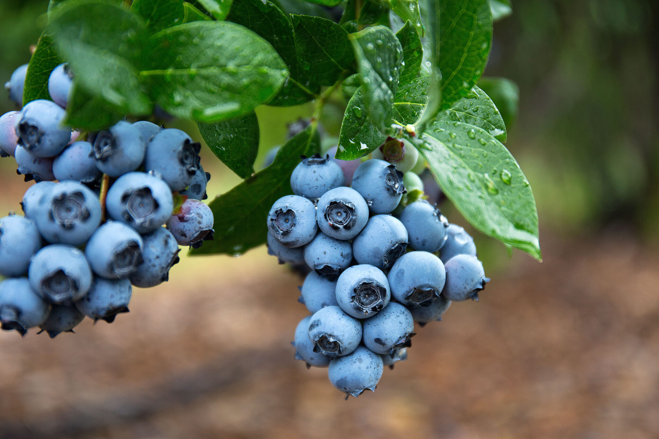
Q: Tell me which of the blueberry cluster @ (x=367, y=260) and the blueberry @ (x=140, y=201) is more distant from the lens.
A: the blueberry cluster
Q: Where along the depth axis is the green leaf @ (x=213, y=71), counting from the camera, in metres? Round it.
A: 0.16 m
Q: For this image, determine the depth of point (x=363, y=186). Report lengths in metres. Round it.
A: 0.19 m
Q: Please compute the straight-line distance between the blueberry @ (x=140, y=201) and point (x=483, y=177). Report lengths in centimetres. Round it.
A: 9 cm
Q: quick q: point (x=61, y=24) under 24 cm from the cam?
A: yes
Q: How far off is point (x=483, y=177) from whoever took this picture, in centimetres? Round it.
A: 17 cm
